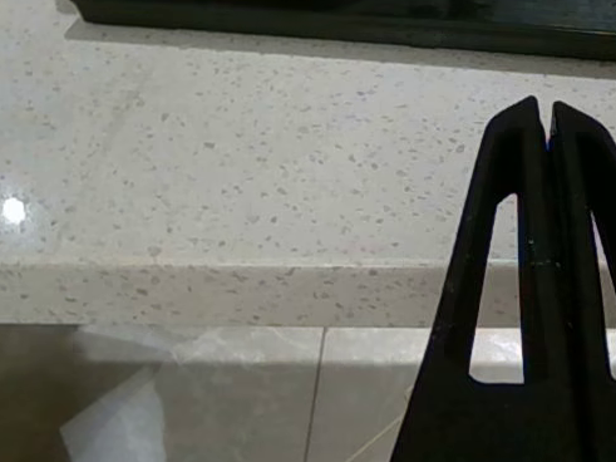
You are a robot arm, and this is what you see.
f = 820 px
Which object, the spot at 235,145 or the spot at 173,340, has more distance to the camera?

spot at 173,340

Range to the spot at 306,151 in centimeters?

36.2

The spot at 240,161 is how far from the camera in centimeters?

36.4

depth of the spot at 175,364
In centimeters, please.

134.4

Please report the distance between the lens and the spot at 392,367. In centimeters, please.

127.2

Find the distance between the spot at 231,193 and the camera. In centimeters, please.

35.2

